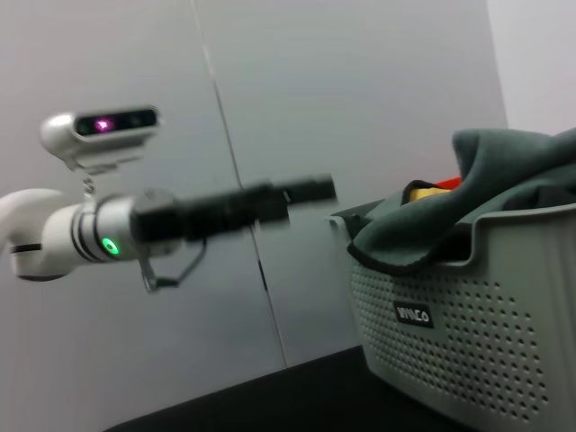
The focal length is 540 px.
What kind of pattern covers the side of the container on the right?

Rows of small dots or holes

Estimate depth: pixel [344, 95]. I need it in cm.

73.9

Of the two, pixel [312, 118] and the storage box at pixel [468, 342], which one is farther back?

pixel [312, 118]

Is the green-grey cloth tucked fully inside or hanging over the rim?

Hanging over the rim

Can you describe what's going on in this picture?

A white robot arm with a dark gripper and a camera mounted on it reaches in from the left. On the right, a grey basket filled with cloth sits on a dark surface. Plain pale panels stand behind them.

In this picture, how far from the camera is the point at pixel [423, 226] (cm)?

46.2

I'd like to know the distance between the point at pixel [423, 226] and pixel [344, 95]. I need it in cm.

32.9

